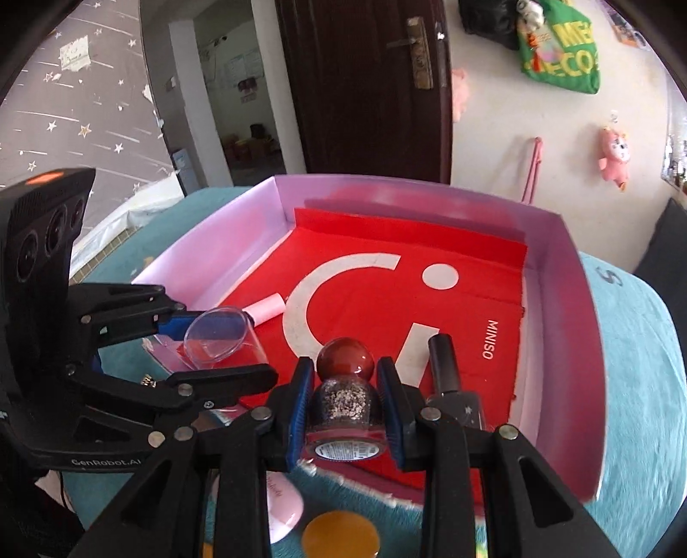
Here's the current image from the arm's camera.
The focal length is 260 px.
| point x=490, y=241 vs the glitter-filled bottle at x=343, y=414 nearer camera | the glitter-filled bottle at x=343, y=414 |
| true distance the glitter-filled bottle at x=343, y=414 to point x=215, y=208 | 46.2 centimeters |
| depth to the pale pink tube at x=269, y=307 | 20.3 centimeters |
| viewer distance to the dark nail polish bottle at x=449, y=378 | 13.6 centimeters |
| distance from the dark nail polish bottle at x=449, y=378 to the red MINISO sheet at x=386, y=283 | 10.9 centimeters |
